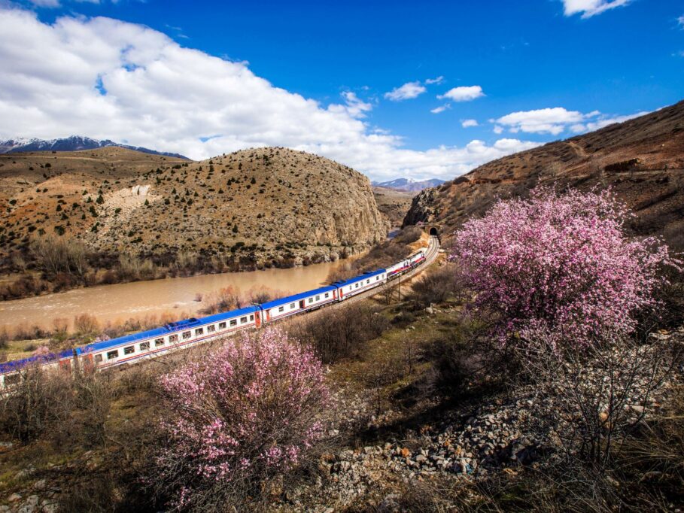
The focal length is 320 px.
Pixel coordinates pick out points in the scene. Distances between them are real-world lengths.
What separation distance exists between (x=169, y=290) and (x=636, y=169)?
175ft

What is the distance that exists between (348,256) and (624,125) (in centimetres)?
5847

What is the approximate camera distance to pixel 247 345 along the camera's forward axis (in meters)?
7.31

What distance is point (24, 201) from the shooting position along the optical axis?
57.7 meters

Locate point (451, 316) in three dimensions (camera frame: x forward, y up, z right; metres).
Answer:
(20.98, -3.84, 7.06)

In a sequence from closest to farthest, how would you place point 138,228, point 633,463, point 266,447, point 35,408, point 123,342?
point 633,463, point 266,447, point 35,408, point 123,342, point 138,228

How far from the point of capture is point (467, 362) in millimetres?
11243

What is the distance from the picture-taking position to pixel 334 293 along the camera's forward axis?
29.7 m

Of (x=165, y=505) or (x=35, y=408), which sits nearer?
(x=165, y=505)

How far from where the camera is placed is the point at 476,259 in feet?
29.3

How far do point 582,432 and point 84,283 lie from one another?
52.9 m

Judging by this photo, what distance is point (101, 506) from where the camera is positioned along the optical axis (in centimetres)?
768

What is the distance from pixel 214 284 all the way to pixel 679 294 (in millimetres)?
43245

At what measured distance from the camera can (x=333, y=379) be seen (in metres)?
14.3

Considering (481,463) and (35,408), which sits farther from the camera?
(35,408)

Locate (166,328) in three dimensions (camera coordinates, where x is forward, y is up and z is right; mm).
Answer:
(20220, -4515, -11048)

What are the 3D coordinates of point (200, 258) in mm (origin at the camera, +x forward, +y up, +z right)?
(50622, -278, -22290)

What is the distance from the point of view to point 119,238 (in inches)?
2121

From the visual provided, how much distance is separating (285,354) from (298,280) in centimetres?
3991

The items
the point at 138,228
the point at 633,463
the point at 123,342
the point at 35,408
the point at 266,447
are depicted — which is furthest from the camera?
the point at 138,228

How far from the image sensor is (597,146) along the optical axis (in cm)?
5521

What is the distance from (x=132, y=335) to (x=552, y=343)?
2094 cm
